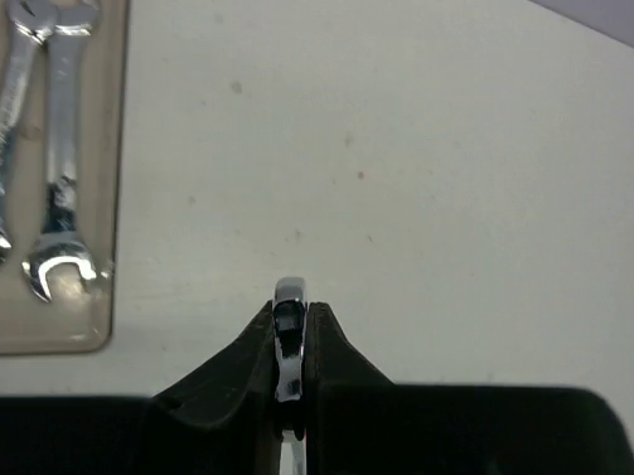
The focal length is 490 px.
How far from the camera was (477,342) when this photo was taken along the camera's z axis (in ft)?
1.350

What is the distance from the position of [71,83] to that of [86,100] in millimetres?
12

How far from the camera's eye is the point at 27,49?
27.6cm

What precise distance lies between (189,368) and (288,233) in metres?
0.110

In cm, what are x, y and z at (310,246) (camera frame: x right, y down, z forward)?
(-0.4, 0.6, 34.6)

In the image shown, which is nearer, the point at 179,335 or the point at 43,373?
the point at 43,373

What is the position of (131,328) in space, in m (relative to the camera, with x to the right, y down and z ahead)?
(-0.106, 0.052, 0.278)

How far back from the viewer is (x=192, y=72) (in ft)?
1.064

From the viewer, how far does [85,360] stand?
0.862 ft

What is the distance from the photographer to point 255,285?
320 millimetres

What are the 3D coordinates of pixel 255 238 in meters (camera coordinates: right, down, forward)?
(-0.041, 0.001, 0.326)

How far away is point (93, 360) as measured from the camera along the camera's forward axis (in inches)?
10.43

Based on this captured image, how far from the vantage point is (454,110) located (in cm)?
44.5

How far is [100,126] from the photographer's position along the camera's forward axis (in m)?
0.290

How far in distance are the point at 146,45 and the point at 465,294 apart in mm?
304

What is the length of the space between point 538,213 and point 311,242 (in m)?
0.260

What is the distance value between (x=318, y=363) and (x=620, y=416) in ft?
1.760

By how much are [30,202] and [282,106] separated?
175mm

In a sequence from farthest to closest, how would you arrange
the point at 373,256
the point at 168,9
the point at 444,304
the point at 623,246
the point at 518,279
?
1. the point at 623,246
2. the point at 518,279
3. the point at 444,304
4. the point at 373,256
5. the point at 168,9

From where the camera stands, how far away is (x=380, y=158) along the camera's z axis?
39.2cm

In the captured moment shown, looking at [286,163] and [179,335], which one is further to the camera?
[286,163]

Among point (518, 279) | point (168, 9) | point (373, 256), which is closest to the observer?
point (168, 9)

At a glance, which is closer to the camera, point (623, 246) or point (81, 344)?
point (81, 344)
